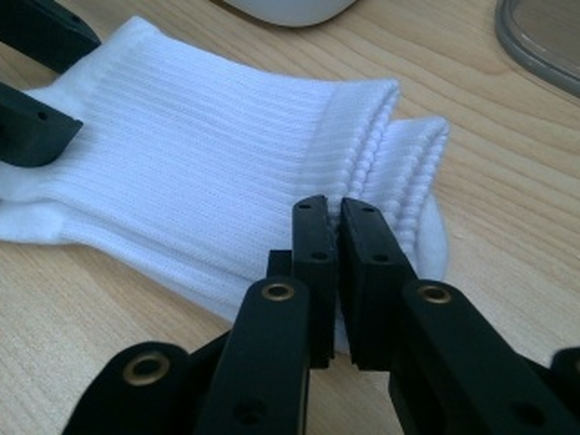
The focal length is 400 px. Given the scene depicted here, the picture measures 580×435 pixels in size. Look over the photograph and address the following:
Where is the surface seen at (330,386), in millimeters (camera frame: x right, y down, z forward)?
(12, 48, 111)

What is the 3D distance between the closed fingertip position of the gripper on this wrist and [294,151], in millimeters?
33

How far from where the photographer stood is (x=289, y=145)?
12.9cm

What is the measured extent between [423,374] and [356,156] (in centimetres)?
6.9

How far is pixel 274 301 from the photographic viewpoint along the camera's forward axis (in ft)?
0.220

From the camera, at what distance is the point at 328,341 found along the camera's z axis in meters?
0.077

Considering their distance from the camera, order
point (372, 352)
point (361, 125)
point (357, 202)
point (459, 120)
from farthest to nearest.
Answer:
point (459, 120) → point (361, 125) → point (357, 202) → point (372, 352)

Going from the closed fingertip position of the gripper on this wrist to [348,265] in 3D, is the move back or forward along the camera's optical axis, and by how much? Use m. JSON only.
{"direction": "back", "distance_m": 0.029}

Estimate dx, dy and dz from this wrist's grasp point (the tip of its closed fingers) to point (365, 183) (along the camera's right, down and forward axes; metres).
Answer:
(0.010, -0.016, 0.004)

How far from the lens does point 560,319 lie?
12.0cm

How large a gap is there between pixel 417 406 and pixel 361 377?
0.050 m

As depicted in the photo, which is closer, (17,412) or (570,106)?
(17,412)

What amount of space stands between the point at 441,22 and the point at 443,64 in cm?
2.8

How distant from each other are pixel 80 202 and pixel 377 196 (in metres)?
0.084

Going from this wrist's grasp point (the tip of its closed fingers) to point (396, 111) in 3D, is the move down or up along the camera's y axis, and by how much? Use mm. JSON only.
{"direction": "up", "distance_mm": 49}

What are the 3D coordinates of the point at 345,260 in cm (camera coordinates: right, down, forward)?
(1.2, 0.9, 8.8)

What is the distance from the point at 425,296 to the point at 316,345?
2.3cm

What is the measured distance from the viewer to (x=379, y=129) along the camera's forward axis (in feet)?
0.419

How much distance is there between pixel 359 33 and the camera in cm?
17.7

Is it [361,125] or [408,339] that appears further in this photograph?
[361,125]

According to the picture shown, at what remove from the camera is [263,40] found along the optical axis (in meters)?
0.175

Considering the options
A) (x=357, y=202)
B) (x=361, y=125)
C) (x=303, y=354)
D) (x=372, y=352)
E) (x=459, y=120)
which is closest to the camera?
(x=303, y=354)

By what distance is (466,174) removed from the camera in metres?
0.143

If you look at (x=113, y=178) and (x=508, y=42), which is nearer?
(x=113, y=178)

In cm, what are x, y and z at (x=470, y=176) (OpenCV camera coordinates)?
(6.6, -1.5, 14.3)

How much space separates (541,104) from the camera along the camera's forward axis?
158 millimetres

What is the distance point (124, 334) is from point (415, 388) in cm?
8.7
